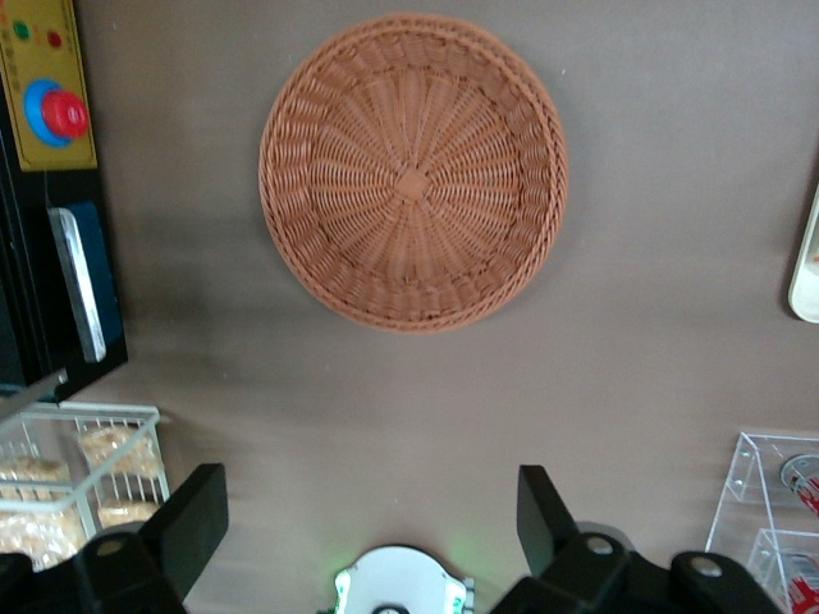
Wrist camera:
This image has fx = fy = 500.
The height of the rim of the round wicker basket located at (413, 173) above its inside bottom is 4.5 cm.
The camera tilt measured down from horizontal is 69 deg.
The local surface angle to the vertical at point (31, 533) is 81 deg.
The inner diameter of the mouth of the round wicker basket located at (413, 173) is 27.4 cm.
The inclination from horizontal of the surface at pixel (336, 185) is 2 deg.
